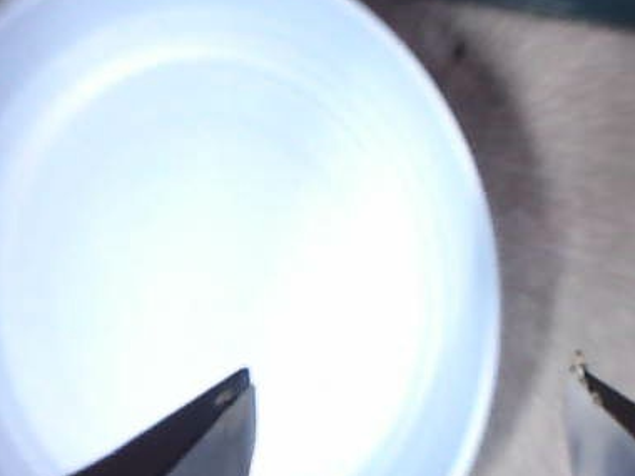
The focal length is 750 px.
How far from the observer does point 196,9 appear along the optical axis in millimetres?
238

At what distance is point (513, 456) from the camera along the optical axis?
0.198 metres

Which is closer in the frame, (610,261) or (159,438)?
(159,438)

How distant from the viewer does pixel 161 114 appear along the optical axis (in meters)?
0.248

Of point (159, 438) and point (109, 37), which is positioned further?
point (109, 37)

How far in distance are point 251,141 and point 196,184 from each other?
23mm

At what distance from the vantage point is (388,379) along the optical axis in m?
0.213

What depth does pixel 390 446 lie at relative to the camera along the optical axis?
212mm

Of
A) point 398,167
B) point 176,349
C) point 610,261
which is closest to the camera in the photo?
point 610,261

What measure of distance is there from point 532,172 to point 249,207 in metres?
0.086

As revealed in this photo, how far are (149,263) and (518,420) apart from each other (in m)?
0.124

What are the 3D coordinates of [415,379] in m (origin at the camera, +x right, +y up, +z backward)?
(0.027, -0.040, -0.210)

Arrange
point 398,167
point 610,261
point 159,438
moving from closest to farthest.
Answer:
1. point 159,438
2. point 610,261
3. point 398,167

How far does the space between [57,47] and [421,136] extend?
0.126 metres

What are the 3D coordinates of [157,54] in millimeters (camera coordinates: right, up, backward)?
(-50, 59, -249)

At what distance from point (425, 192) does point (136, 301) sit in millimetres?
100

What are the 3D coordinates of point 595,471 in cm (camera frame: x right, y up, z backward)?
(4.2, -3.6, -11.1)

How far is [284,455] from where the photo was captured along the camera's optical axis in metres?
0.226

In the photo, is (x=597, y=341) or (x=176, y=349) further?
(x=176, y=349)

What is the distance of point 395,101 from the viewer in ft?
0.681

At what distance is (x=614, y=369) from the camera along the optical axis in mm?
188

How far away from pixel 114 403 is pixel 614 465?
7.16 inches

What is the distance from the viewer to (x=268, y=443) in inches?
8.97
